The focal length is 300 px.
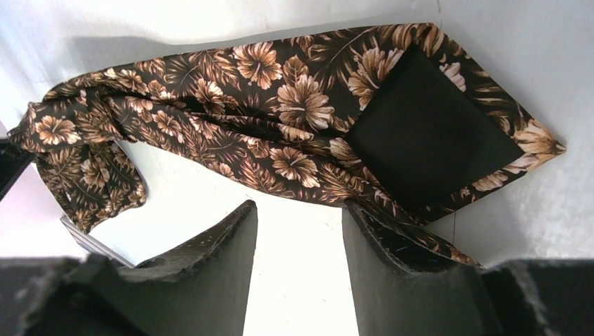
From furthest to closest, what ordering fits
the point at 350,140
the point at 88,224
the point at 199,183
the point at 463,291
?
the point at 88,224, the point at 199,183, the point at 350,140, the point at 463,291

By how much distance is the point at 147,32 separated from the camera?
17.0 centimetres

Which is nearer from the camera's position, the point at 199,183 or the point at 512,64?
the point at 512,64

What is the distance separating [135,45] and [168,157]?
0.083 m

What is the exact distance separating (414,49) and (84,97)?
0.192 metres

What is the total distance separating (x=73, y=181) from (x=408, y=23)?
25.5 centimetres

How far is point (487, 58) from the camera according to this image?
0.088 m

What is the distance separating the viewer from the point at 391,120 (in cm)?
11.2

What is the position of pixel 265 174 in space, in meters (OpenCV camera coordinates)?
(-0.016, 0.003, 0.153)

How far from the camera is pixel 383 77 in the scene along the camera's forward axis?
105 millimetres

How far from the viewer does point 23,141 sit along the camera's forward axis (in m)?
0.199

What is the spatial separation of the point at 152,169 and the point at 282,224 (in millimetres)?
137

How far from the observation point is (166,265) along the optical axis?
7.1cm

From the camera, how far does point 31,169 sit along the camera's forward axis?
60.7cm

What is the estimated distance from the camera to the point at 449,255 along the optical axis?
0.400 feet

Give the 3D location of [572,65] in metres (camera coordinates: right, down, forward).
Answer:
(0.073, -0.027, 0.079)

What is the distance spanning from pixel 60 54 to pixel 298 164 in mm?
239

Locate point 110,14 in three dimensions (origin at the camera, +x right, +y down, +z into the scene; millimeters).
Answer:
(-112, -92, 181)

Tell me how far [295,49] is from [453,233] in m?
0.099

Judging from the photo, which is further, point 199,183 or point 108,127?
point 199,183

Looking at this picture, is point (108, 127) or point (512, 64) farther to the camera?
point (108, 127)

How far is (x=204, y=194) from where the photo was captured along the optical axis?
0.753 feet

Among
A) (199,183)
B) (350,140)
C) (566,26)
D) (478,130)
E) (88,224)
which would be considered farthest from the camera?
(88,224)
